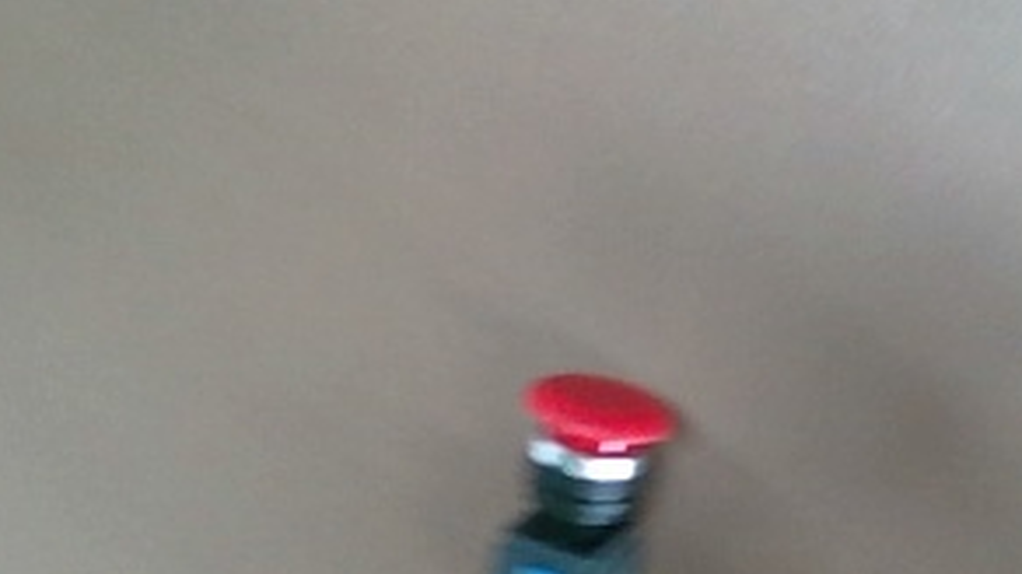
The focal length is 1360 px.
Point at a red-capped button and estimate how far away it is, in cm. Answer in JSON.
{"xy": [596, 414], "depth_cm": 34.8}
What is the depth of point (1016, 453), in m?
0.349
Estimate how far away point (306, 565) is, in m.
0.412
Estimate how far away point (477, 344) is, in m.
0.389
